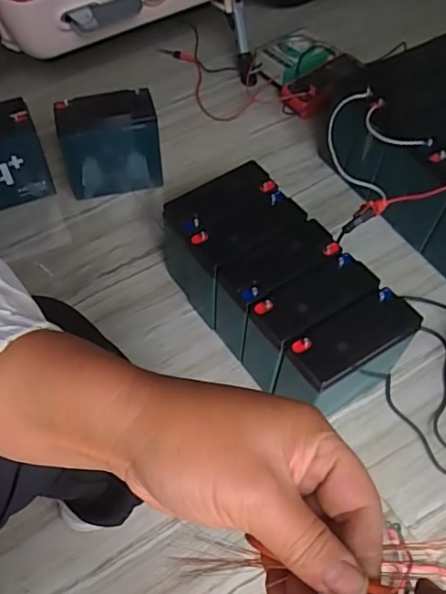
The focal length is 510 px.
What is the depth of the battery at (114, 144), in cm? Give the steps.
Endpoints: (101, 93), (117, 194)
True size ≈ 19.4 cm
Size in pixels = sqrt((117 - 101)^2 + (194 - 93)^2) = 102 px
Distance from the camera = focal length * true size / size in pixels = 510 * 19.4 / 102 = 97.0 cm
